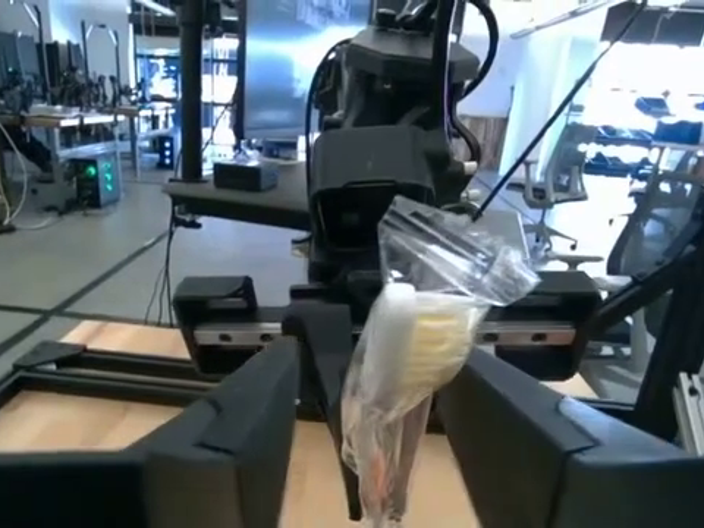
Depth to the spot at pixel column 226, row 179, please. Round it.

Estimated at 99 cm.

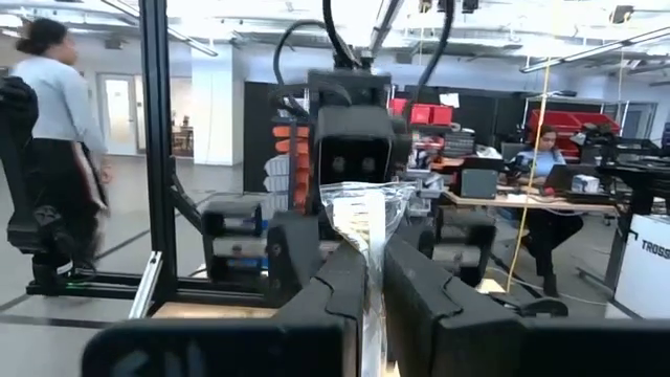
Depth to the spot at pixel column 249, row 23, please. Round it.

Estimated at 467 cm.

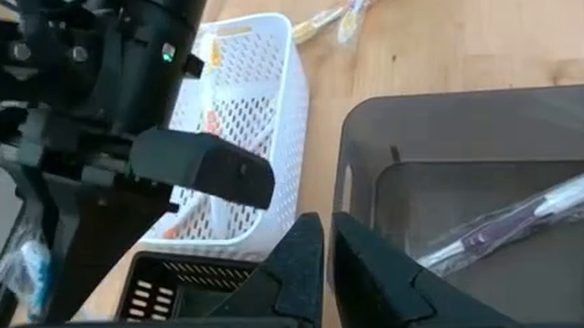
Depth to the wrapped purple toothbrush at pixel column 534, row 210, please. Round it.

Estimated at 28 cm.

